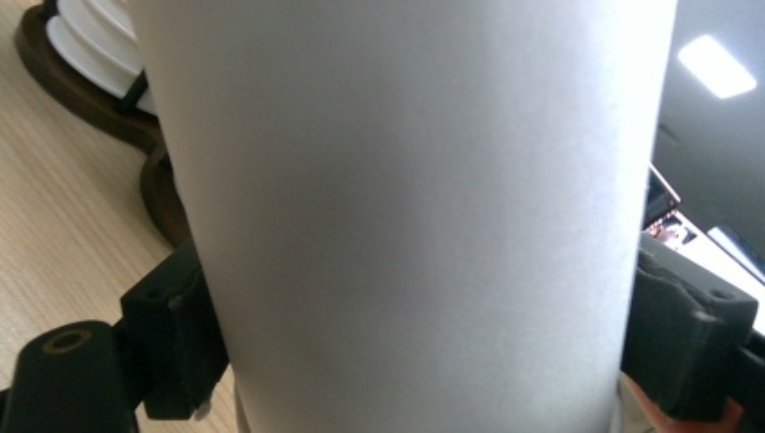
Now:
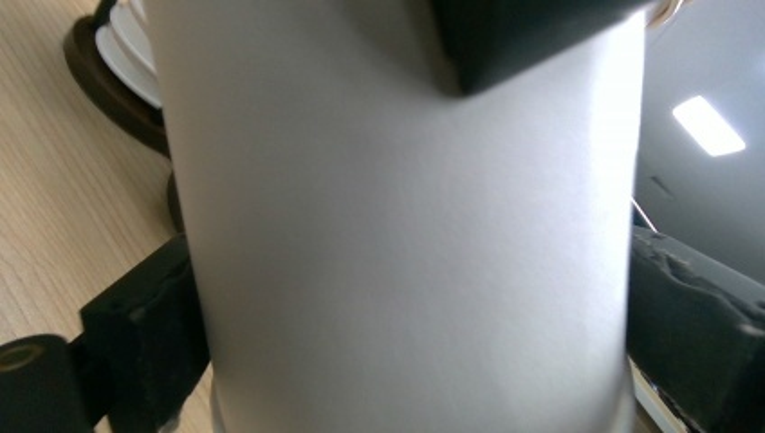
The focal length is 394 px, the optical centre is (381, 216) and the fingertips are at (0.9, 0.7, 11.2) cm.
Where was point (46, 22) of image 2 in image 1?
out of view
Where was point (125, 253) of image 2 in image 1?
[98, 250]
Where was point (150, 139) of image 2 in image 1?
[117, 130]
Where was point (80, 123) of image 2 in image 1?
[39, 121]
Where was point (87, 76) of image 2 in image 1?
[43, 72]
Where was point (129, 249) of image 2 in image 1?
[101, 246]
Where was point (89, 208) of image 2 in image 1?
[55, 207]
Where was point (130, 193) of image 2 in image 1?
[100, 189]
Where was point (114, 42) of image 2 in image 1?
[66, 32]
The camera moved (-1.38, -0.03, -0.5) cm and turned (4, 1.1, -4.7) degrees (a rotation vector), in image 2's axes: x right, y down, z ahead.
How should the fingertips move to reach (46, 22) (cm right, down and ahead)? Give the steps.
Match in image 1: out of view, so can't triangulate
Depth by eye ≈ 20.5 cm
Right of the camera ≈ -17.6 cm
Down from the camera ≈ -10.2 cm
Offset = (right, down, depth) − fingertips = (-17.6, -10.2, 20.5) − (0.9, 0.7, 11.2) = (-18.5, -10.9, 9.3) cm
Between the fingers? no
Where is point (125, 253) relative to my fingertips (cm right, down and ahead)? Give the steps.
Match in image 1: (98, 250)
Lens distortion: small
With the camera's turn undone = (98, 250) rotated by (-4, -1.1, 4.7) degrees = (81, 254)
Parallax in x = 81 − 125 = -44 px
Pixels from centre = 81 − 381 = -300 px
Depth = (focal length × move right − pixels from centre × move ahead) ÷ parallax = (394 × (-1.38) − (-300) × (-0.5)) ÷ (-44) = (-543.72 − 150) ÷ (-44) = -693.72 ÷ (-44) = 15.8 cm
Right of the camera = (x − centre x) × depth ÷ focal length = (125 − 381) × 15.8 ÷ 394 = -10.3 cm
Down from the camera = (y − centre y) × depth ÷ focal length = (253 − 216) × 15.8 ÷ 394 = 1.5 cm
Offset = (right, down, depth) − fingertips = (-10.3, 1.5, 15.8) − (0.9, 0.7, 11.2) = (-11.2, 0.8, 4.6) cm
Between the fingers? no
